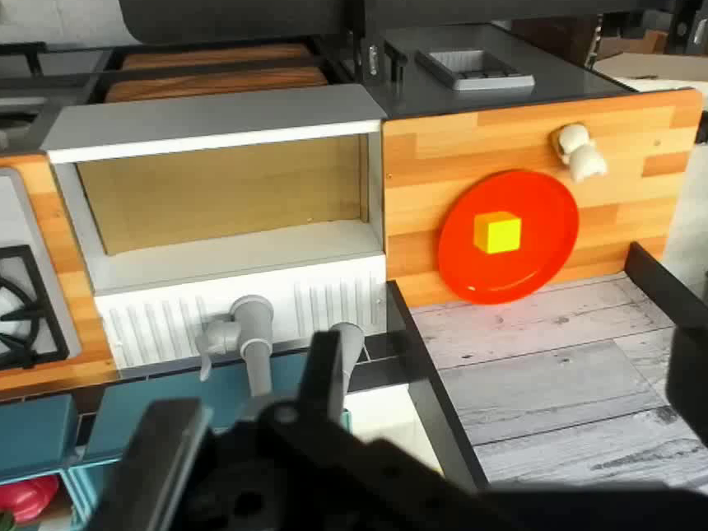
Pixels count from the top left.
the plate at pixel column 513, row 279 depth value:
80.0 cm
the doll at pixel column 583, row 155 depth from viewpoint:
71.6 cm
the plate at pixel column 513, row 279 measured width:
19.4 cm
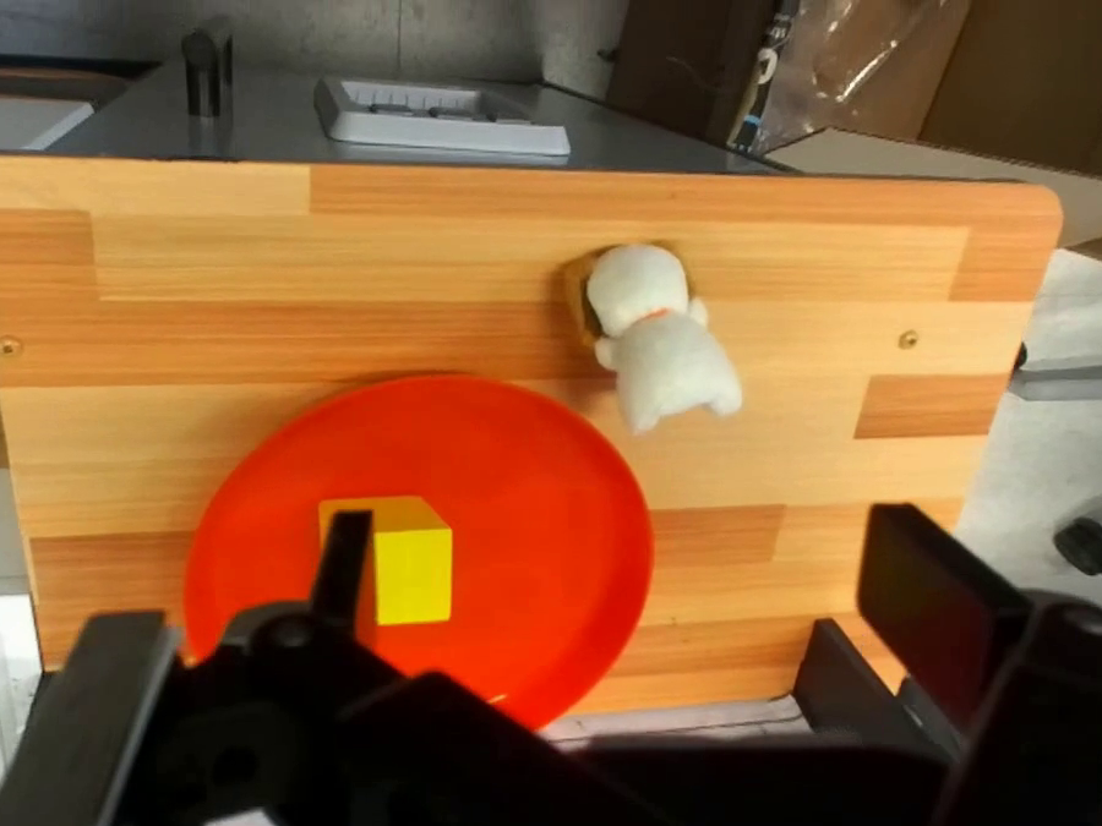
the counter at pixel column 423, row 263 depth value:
32.6 cm
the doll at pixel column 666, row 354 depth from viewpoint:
32.1 cm
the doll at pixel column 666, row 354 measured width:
4.6 cm
